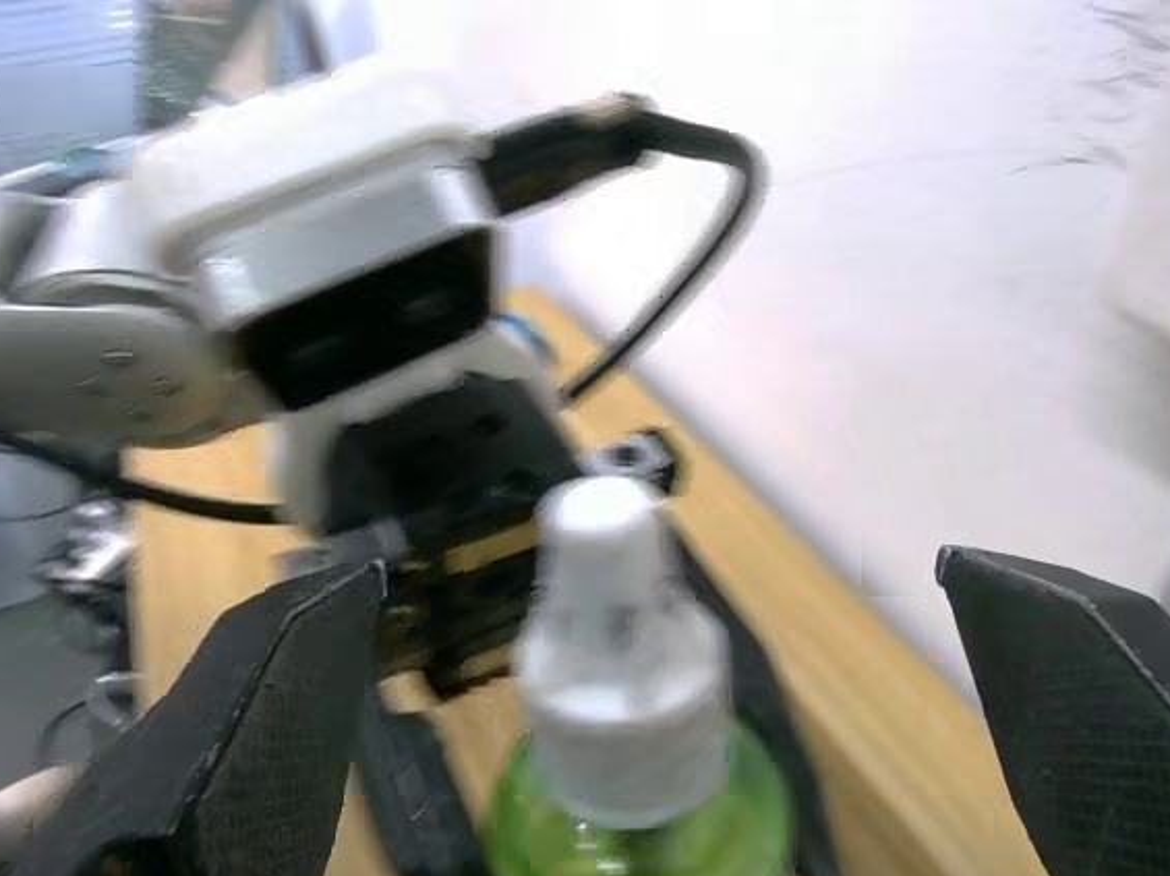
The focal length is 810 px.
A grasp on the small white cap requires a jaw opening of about 2.8 centimeters.
